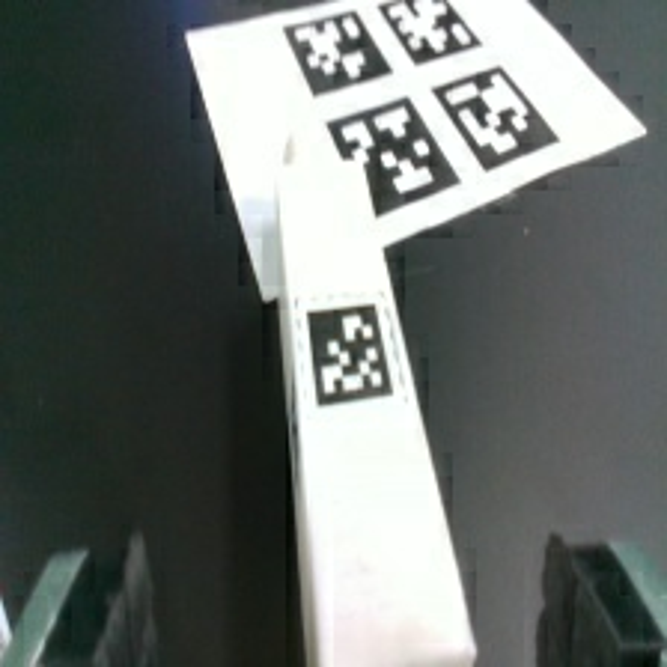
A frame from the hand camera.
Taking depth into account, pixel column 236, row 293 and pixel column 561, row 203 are 14.6 centimetres apart.
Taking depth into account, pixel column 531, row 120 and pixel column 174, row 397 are 19.2 centimetres apart.
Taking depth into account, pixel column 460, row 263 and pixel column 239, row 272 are 8.8 centimetres apart.
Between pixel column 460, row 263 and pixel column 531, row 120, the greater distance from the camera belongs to pixel column 531, row 120.
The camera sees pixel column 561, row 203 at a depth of 21.4 centimetres.
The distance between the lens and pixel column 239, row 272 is 18.2 centimetres.
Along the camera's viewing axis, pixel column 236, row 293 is 17.7 centimetres out.
